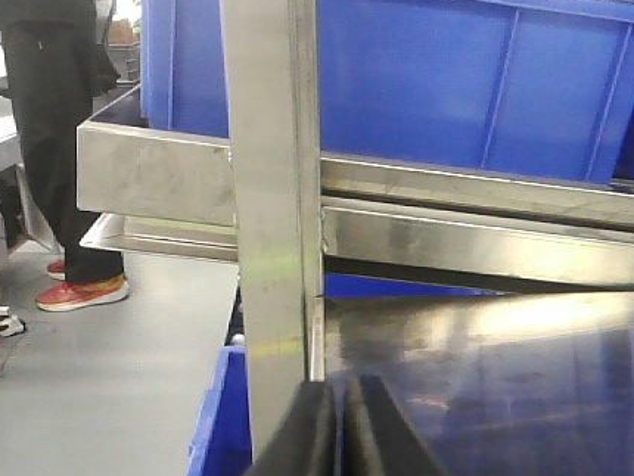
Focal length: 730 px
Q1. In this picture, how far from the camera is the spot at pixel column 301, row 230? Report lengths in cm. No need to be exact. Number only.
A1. 53

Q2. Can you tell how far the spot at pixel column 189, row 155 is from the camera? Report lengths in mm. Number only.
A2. 569

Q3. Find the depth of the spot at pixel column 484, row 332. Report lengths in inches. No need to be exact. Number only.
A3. 20

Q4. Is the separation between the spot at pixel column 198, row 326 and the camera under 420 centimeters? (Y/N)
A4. Y

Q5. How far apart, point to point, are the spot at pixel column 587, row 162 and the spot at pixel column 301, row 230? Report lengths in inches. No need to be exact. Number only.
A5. 12

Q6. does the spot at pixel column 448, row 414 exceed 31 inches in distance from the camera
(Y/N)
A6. N

